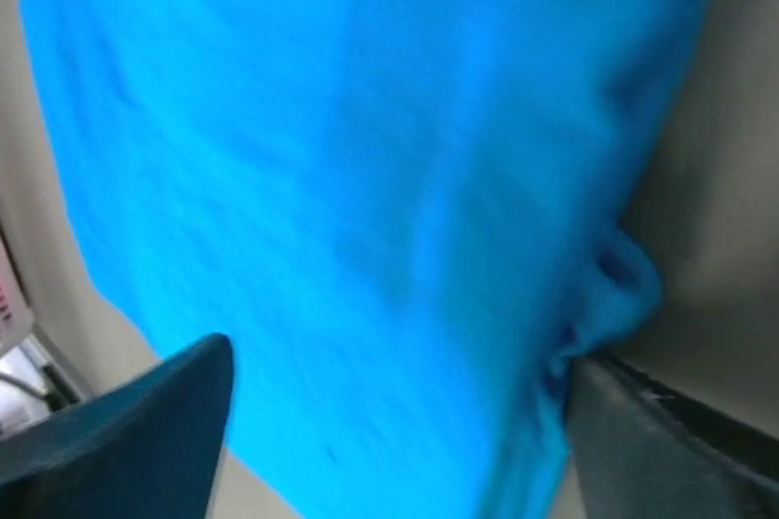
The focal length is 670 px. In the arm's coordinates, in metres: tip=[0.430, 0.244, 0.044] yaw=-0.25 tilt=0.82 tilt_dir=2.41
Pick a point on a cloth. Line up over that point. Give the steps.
Cloth: pixel (357, 102)
Spot straight below the gripper: (414, 334)
Offset right in the picture: about -0.016 m
Offset up in the picture: about 0.051 m
Picture right, in the arm's axes = (cos(yaw), sin(yaw)) = (cos(-0.25), sin(-0.25)) = (0.969, -0.247)
Picture up, in the arm's axes = (-sin(yaw), cos(yaw)) = (0.247, 0.969)
Move = offset right * picture right + offset up * picture up = -0.016 * (0.969, -0.247) + 0.051 * (0.247, 0.969) = (-0.003, 0.053) m
Goal = tip + move = (0.430, 0.244) + (-0.003, 0.053) = (0.427, 0.297) m
Distance to move = sqrt((-0.003)^2 + 0.053^2) = 0.053 m
Lined up to begin with (within 0.02 m)? 0.053 >= 0.02, so no
